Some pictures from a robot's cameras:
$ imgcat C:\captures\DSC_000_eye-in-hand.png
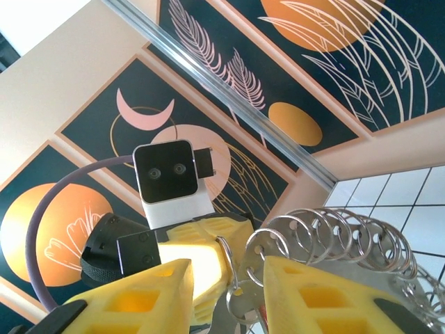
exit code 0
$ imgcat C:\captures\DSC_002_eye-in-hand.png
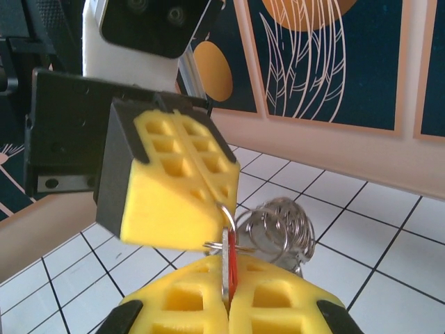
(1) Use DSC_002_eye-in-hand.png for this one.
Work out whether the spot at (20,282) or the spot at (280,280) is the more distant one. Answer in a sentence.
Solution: I'd go with the spot at (20,282).
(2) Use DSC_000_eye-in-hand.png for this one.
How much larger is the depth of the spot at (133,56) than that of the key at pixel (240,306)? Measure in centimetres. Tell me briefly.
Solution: 69cm.
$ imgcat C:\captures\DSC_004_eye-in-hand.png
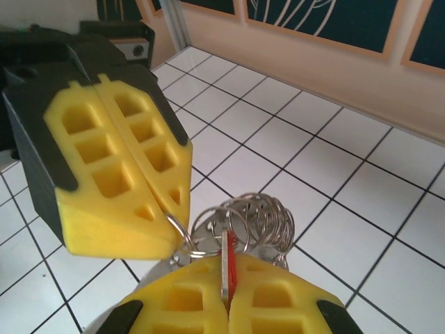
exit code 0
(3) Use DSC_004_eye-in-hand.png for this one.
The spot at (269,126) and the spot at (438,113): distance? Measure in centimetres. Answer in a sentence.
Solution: The distance is about 29cm.
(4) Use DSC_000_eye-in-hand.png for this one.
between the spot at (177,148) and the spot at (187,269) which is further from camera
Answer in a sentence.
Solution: The spot at (177,148) is further.
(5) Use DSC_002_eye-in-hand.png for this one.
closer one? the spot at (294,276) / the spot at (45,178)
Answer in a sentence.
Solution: That would be the spot at (294,276).
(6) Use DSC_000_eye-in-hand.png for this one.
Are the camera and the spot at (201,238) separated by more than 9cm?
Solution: Yes
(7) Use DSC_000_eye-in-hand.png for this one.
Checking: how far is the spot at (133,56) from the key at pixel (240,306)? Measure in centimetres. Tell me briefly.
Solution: Approximately 84cm.
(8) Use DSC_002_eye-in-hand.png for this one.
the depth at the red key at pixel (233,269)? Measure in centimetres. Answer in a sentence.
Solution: The depth is 7cm.
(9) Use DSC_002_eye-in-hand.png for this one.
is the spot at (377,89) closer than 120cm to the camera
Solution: Yes
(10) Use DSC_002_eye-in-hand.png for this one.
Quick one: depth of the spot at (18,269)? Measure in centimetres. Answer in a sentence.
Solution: It's about 69cm away.
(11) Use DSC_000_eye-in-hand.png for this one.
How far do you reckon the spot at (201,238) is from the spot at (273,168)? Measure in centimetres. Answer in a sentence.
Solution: It comes to 77cm.
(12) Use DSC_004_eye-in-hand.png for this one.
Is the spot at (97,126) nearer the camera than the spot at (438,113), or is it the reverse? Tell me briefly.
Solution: Going with the spot at (97,126).
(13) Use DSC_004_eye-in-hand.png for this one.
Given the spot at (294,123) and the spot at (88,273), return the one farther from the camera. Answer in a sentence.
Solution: The farther one is the spot at (294,123).
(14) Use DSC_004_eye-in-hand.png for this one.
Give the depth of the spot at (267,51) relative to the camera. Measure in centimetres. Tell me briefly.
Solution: 64cm or so.
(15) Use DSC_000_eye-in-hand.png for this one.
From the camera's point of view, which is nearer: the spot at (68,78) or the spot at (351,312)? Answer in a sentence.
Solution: Pretty sure it's the spot at (351,312).
